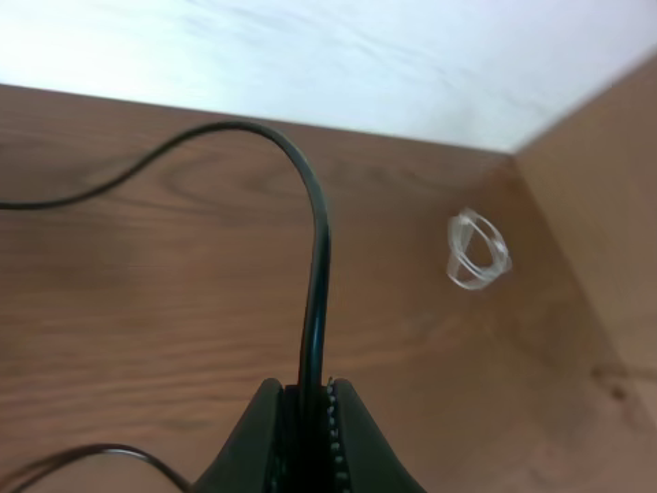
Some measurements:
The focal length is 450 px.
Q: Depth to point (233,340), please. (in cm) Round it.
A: 43 centimetres
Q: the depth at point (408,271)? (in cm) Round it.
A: 63 centimetres
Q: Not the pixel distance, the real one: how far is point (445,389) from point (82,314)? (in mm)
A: 427 millimetres
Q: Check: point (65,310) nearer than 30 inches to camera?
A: Yes
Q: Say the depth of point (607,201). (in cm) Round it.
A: 88 centimetres
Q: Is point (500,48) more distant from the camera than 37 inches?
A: No
